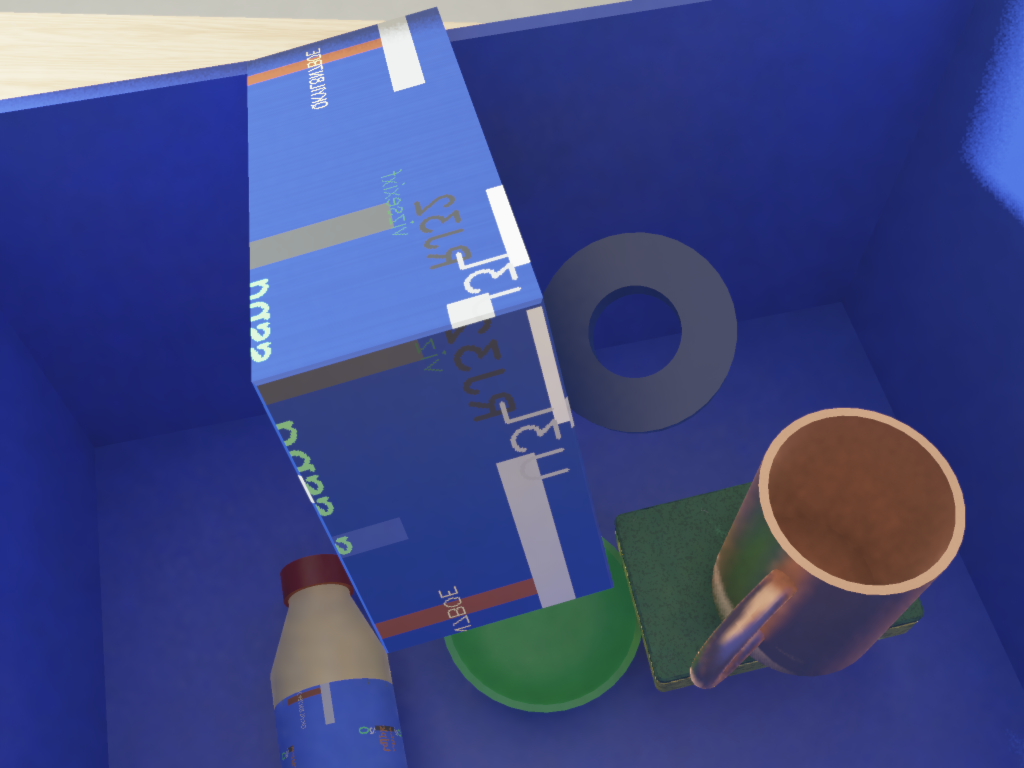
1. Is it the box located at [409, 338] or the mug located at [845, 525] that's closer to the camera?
The box.
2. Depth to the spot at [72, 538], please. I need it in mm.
Roughly 477 mm.
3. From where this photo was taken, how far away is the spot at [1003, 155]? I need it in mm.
Roughly 422 mm.
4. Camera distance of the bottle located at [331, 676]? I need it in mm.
Roughly 436 mm.
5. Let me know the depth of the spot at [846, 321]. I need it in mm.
Roughly 582 mm.
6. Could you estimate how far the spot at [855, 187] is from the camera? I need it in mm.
Roughly 504 mm.
